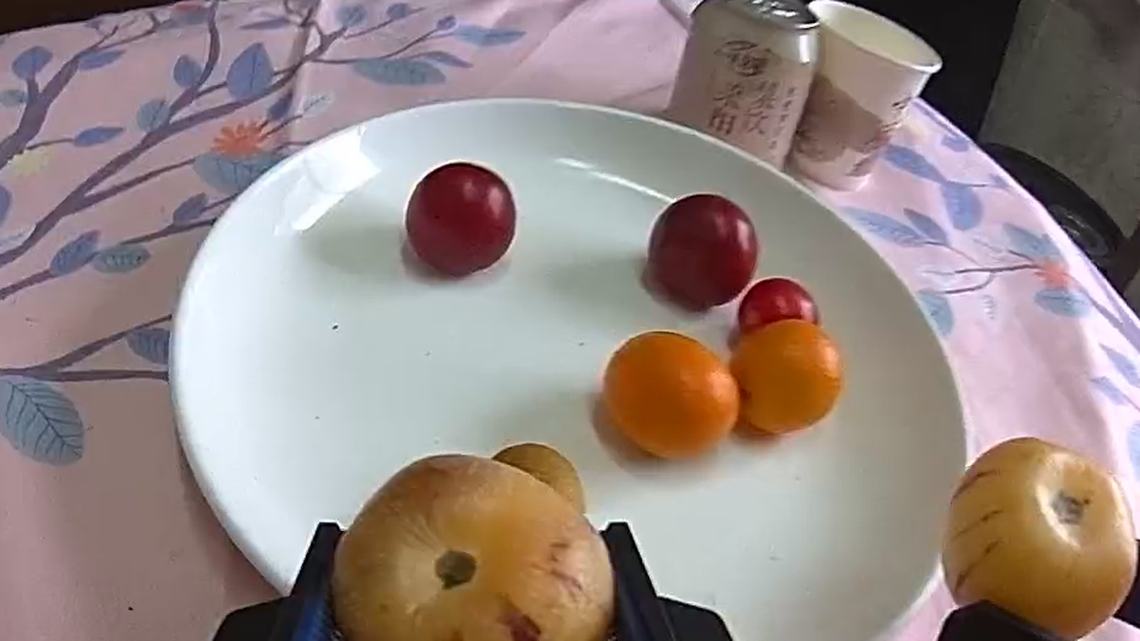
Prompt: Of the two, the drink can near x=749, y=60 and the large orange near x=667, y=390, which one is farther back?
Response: the drink can

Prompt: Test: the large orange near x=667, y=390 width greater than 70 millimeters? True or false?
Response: false

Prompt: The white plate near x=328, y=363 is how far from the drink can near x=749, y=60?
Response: approximately 227 millimeters

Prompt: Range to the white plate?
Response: approximately 239 millimeters

